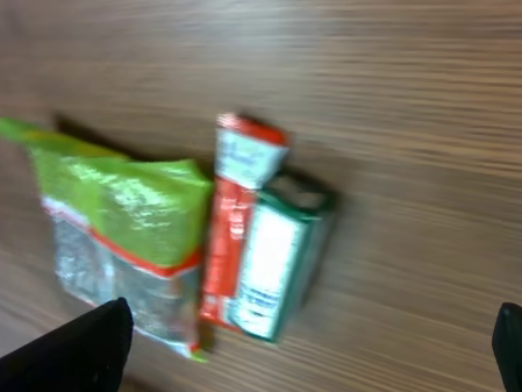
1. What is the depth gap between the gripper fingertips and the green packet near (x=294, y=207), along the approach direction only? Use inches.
3.0 inches
